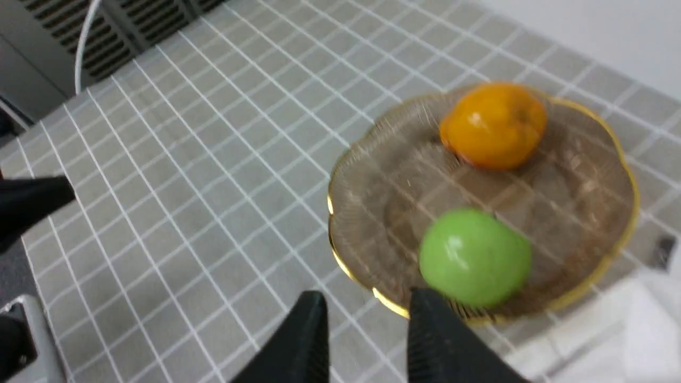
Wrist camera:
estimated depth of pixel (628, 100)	0.45 m.
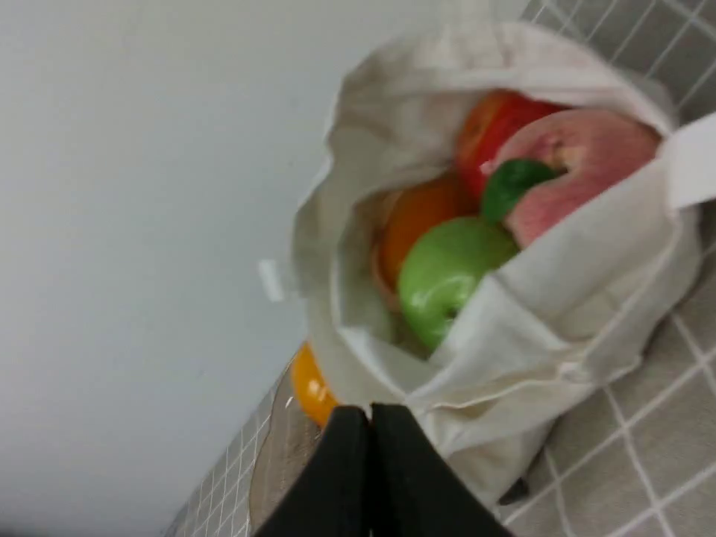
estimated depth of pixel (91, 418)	0.84 m.
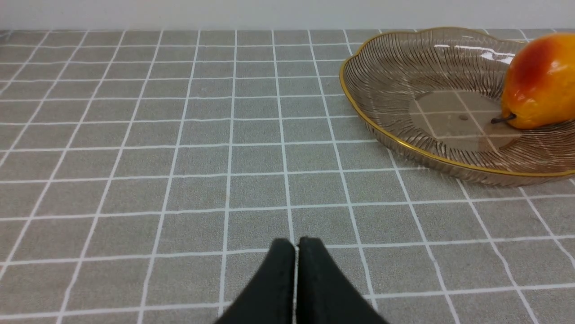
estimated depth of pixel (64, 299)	0.25 m.
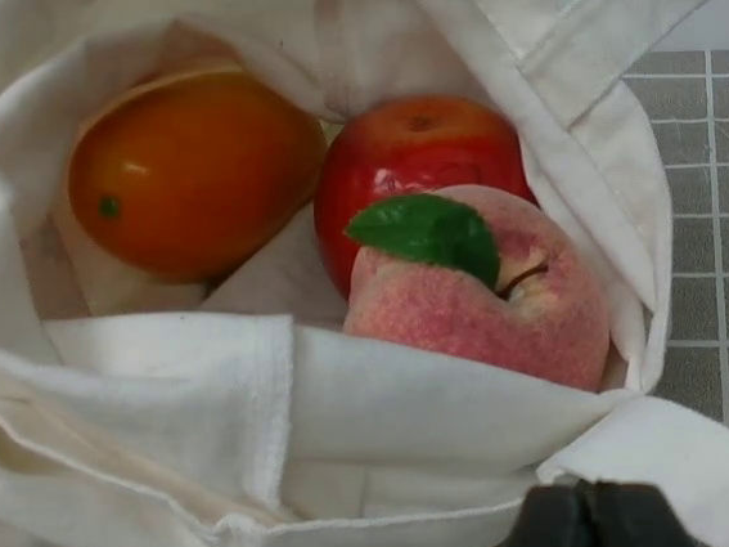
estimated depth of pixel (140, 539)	0.28 m.
